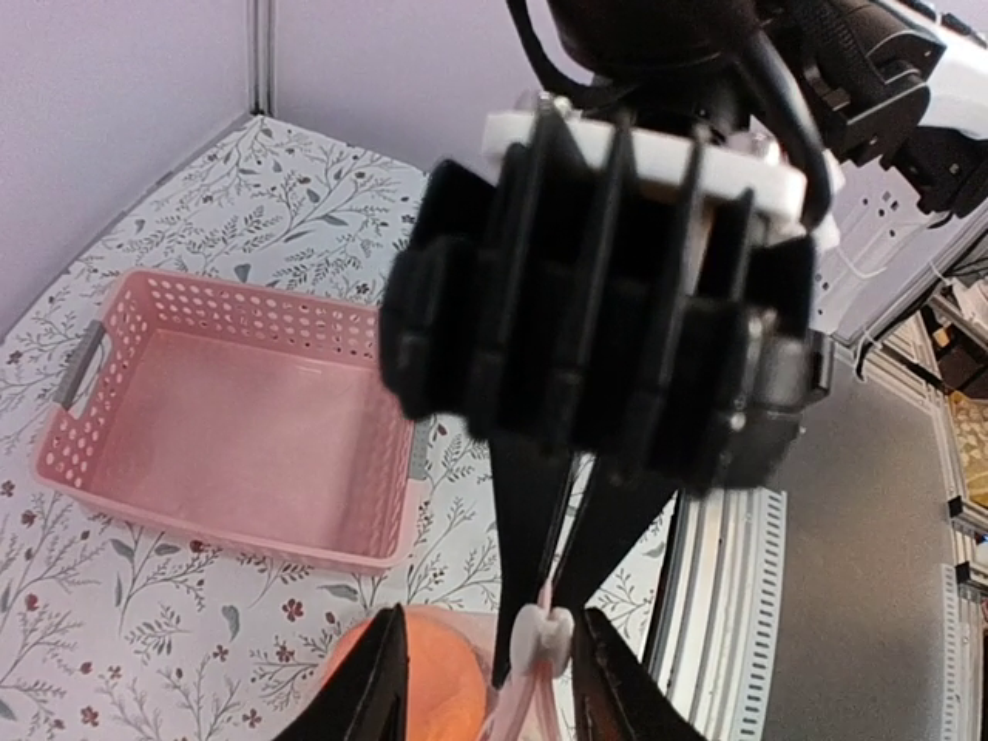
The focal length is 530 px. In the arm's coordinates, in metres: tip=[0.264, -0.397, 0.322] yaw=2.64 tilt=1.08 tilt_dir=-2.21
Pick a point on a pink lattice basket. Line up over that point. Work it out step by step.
Pink lattice basket: pixel (224, 416)
Going straight down, the gripper lands at: (389, 672)
Offset right in the image ≈ -0.164 m
Offset up in the image ≈ 0.197 m
Image right, in the arm's axes = (cos(yaw), sin(yaw)) = (cos(2.64), sin(2.64)) = (-0.877, 0.481)
Image up, in the arm's axes = (-sin(yaw), cos(yaw)) = (-0.481, -0.877)
Move = offset right · image right + offset up · image up = -0.164 · (-0.877, 0.481) + 0.197 · (-0.481, -0.877) = (0.049, -0.252) m
New position = tip + move = (0.264, -0.397) + (0.049, -0.252) = (0.313, -0.649) m
Length of the move = √(0.049² + (-0.252)²) = 0.257 m
Lined up to begin with (within 0.02 m)? 0.257 ≥ 0.02, so no
